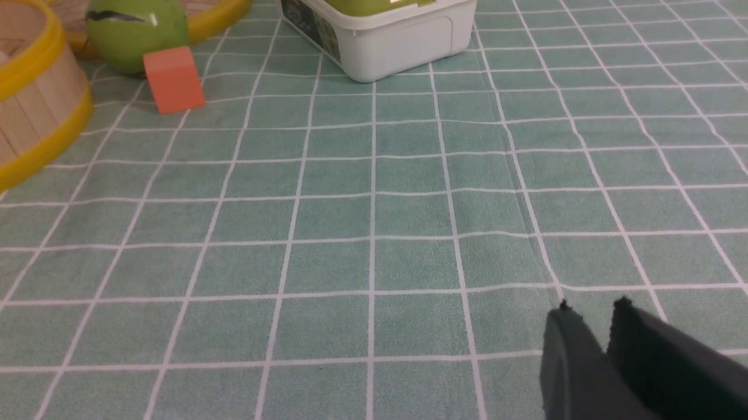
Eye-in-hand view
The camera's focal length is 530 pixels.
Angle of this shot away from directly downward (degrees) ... 48
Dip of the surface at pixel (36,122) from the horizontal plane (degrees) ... 88
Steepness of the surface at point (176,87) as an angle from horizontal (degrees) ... 87
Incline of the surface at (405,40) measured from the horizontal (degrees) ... 79
